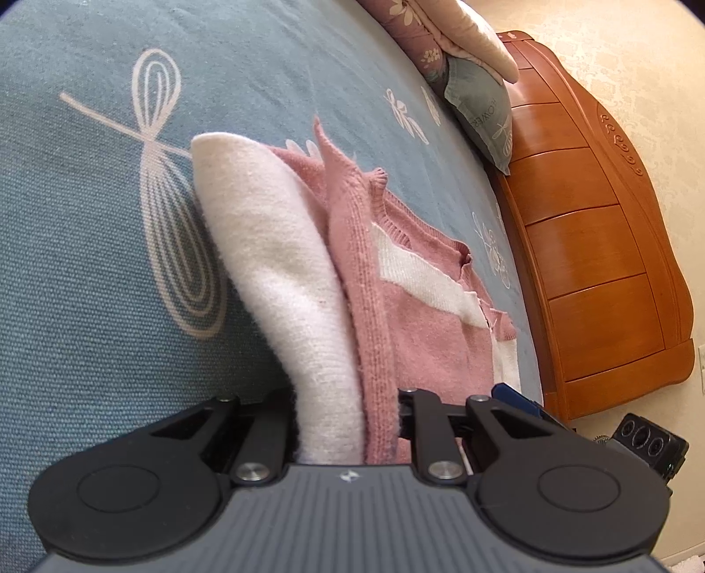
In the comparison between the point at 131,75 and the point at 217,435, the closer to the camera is the point at 217,435.
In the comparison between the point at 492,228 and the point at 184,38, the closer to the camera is the point at 184,38.
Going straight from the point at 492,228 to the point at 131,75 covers 79.7cm.
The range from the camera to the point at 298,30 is 23.7cm.
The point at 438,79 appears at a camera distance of 75.6cm.
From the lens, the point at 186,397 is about 9.5cm away.
